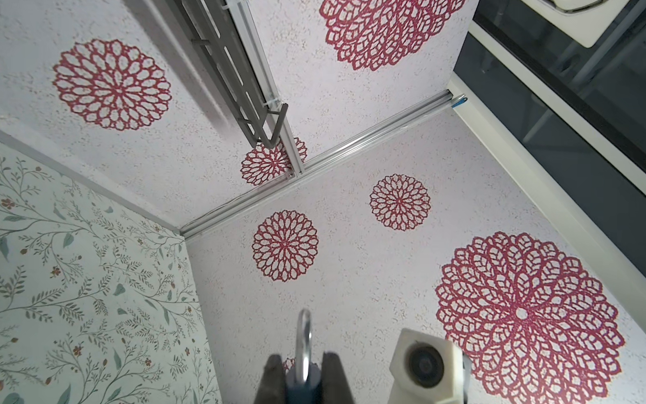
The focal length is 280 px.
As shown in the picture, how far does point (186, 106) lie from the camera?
0.555 m

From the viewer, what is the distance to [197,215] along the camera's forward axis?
856 mm

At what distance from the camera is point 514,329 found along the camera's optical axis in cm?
66.8

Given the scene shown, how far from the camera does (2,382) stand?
0.269 metres

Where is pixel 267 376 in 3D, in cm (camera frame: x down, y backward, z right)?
(4.7, -7.7, -1.6)

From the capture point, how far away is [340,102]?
0.732 metres

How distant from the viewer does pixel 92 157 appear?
0.540 m

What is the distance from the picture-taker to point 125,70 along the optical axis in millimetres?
450

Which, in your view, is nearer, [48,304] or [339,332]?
[48,304]

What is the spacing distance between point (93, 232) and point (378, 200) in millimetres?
687

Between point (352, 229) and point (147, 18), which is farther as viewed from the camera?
point (352, 229)

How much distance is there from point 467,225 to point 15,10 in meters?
0.945

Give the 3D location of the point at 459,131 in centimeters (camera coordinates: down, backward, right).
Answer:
(-19.8, -87.4, 40.9)

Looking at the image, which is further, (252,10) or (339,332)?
(339,332)

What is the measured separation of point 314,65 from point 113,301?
58.2cm

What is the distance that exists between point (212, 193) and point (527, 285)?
0.859 metres

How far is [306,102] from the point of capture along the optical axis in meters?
0.681
